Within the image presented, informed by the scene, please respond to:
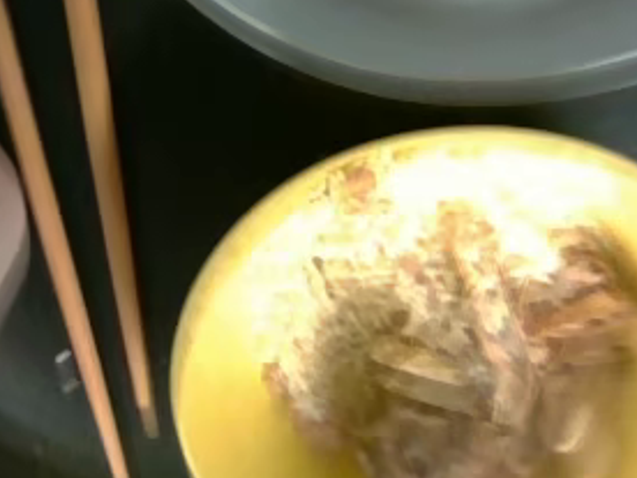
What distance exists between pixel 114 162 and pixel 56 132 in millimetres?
18

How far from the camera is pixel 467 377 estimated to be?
18.9 cm

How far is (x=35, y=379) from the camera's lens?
22.0 centimetres

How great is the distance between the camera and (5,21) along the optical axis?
0.591 feet

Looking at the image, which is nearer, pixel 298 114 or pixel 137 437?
pixel 298 114

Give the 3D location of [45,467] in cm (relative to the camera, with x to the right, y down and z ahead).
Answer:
(-8.9, 7.5, 23.1)

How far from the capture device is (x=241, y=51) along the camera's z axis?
0.186 meters

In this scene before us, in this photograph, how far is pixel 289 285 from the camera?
0.604 ft

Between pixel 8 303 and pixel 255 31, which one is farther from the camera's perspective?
pixel 8 303

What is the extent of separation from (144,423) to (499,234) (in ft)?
0.387

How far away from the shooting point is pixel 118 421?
22.4 centimetres

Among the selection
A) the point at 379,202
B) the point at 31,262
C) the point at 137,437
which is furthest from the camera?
the point at 137,437

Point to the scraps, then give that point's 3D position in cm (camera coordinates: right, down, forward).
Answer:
(455, 340), at (3.2, 2.4, 18.8)

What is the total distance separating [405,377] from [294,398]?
0.090ft

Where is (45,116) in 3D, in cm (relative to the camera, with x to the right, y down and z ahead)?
(-7.3, -3.3, 19.1)

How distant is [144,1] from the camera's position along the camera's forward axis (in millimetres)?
181

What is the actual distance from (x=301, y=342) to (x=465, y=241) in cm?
4.5

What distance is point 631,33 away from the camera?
0.607 feet
